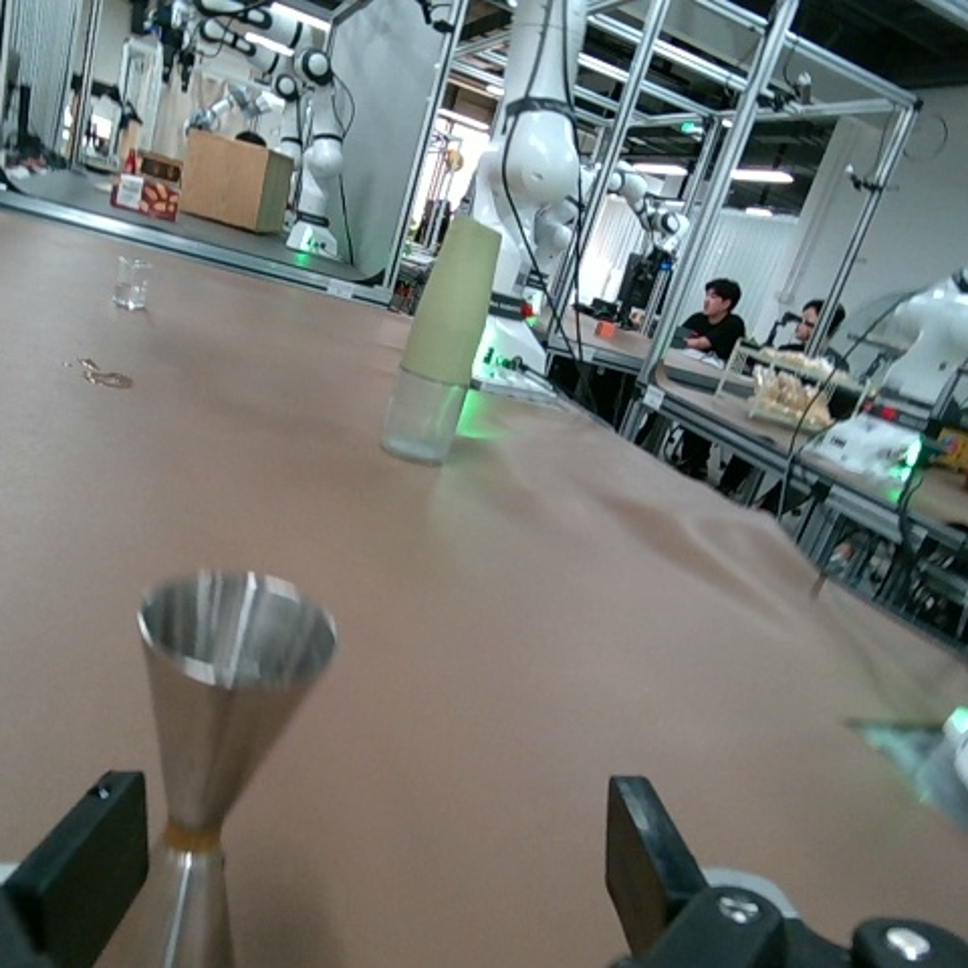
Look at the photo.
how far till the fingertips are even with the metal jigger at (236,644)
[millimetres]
19 mm
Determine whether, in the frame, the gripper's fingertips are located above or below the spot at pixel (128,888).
above
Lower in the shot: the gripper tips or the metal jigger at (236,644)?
the gripper tips
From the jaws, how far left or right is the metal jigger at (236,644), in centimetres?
left: 3.4 cm
